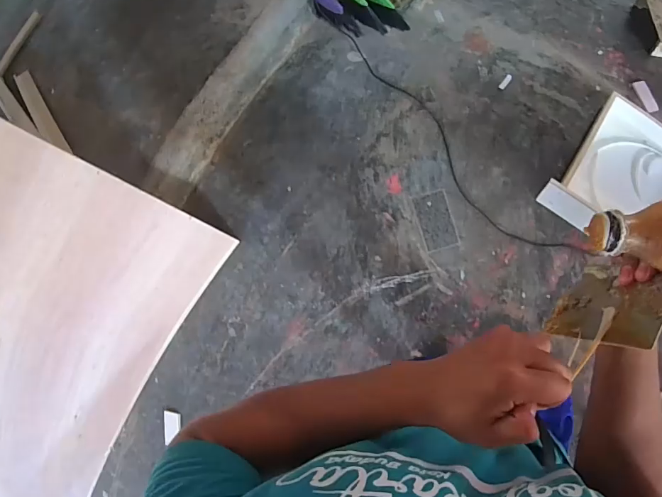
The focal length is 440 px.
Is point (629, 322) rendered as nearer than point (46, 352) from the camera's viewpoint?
Yes

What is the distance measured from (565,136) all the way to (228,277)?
4.510ft

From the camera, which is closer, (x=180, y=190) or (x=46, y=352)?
(x=46, y=352)

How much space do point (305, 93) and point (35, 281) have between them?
1.18 meters

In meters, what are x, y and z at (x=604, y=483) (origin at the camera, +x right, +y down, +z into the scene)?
(0.266, 0.232, 0.325)

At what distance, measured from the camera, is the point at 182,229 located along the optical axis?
55.35 inches

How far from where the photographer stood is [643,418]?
0.31 meters

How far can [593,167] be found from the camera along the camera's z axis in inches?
51.82

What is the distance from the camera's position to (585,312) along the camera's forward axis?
32.5 centimetres

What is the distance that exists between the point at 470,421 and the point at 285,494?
0.469ft

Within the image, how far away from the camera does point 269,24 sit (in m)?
1.47

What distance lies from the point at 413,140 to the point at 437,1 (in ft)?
2.12

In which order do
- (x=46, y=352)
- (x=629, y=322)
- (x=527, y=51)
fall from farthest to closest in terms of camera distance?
(x=527, y=51) > (x=46, y=352) > (x=629, y=322)

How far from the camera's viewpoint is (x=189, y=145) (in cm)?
158.8

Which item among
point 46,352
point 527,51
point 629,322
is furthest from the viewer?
point 527,51

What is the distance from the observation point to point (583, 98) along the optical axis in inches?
55.81

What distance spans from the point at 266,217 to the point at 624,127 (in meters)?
1.42

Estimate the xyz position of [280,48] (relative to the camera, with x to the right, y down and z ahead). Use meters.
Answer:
(-0.230, -0.798, 1.624)

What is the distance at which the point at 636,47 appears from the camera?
1.37 meters

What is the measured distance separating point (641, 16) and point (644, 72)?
31.6cm

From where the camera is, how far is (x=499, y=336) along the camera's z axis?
311 mm

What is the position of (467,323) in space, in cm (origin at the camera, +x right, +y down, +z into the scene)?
(45.9, 25.0, 141.1)
